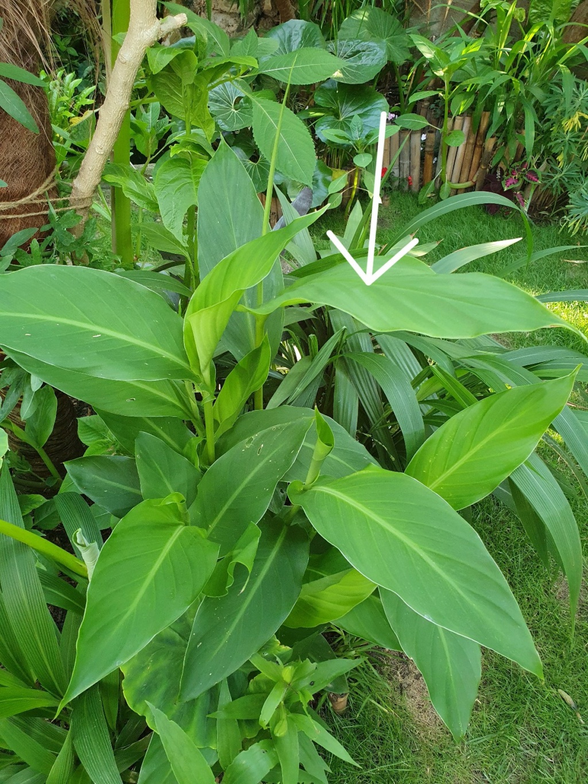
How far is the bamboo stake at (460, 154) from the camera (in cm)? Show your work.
Edges: (463, 117), (458, 182)
True span ≈ 31.7 cm
Apparent span = √((463 − 458)² + (182 − 117)²) = 65 px
Focal length ≈ 520 px
Depth = focal length × true span ÷ apparent span = 520 × 31.7 ÷ 65 = 253.6 cm
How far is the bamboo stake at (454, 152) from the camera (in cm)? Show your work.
Edges: (462, 115), (450, 180)
True span ≈ 32.2 cm
Apparent span = √((462 − 450)² + (180 − 115)²) = 66 px
Depth = focal length × true span ÷ apparent span = 520 × 32.2 ÷ 66 = 253.7 cm
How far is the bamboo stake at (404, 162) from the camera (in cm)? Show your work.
Edges: (407, 130), (407, 187)
True span ≈ 28.9 cm
Apparent span = 187 − 130 = 57 px
Depth = focal length × true span ÷ apparent span = 520 × 28.9 ÷ 57 = 263.6 cm
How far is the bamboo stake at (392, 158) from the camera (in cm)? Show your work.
Edges: (396, 133), (396, 183)
True span ≈ 24.6 cm
Apparent span = 183 − 133 = 50 px
Depth = focal length × true span ÷ apparent span = 520 × 24.6 ÷ 50 = 255.8 cm
